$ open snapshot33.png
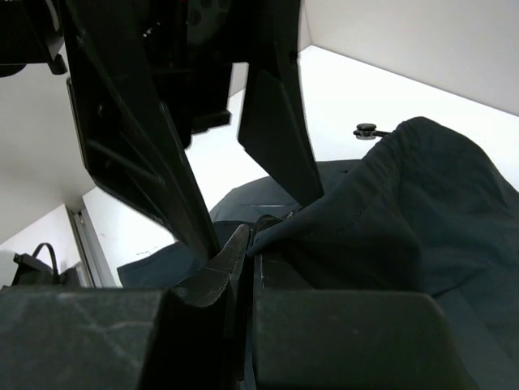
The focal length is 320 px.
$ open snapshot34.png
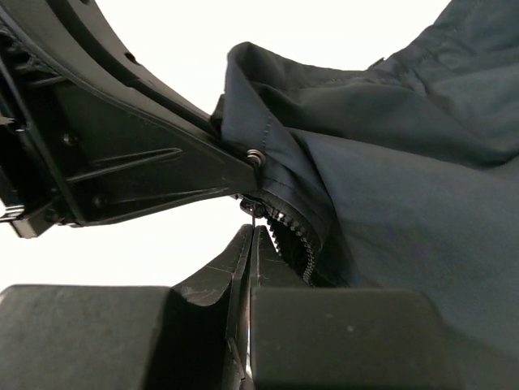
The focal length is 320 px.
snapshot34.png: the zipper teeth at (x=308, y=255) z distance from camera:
15.2 centimeters.
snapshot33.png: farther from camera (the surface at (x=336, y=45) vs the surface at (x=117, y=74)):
The surface at (x=336, y=45).
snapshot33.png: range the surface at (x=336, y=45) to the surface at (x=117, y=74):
78.2 centimeters.
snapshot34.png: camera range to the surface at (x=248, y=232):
13.4 centimeters.
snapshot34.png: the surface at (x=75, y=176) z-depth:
13.7 centimeters.
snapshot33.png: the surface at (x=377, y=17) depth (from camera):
64.1 centimeters.
